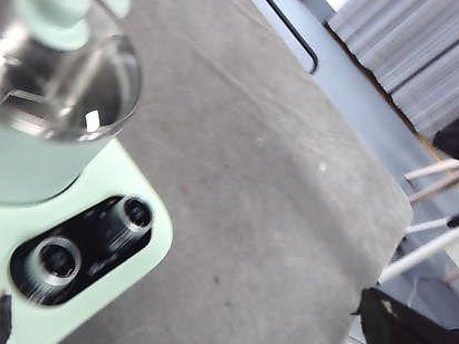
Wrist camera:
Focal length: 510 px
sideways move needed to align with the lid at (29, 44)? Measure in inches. 4 in to the left
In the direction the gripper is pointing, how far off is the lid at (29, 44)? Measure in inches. Roughly 9 in
